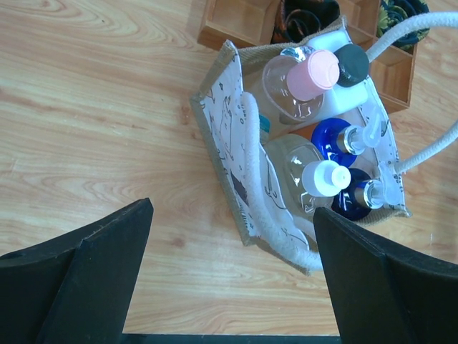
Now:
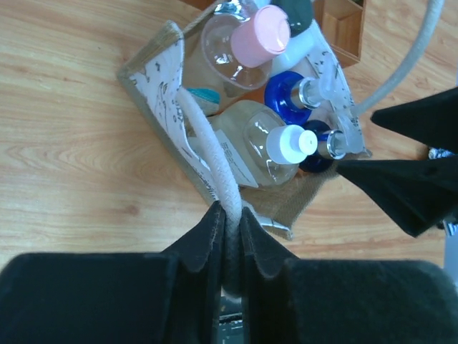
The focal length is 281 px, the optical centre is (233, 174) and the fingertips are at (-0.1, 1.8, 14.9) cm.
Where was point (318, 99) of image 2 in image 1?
[361, 146]
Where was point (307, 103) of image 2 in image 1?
[350, 148]
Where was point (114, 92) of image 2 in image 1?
[171, 136]
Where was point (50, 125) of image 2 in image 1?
[118, 164]
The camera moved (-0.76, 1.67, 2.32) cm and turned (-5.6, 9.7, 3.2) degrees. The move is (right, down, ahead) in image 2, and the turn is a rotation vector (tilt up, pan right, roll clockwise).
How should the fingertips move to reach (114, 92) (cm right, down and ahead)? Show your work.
In image 1: (171, 136)
Lens distortion: small, but the parallax is too slight for a reliable depth
Depth by eye ≈ 31.7 cm
Right of the camera ≈ -13.6 cm
Down from the camera ≈ -9.4 cm
From the fingertips = (right, down, depth) − fingertips = (-13.6, -9.4, 31.7) − (-0.1, 1.8, 14.9) = (-13.5, -11.2, 16.8) cm
Would the fingertips close on that exact spot? no
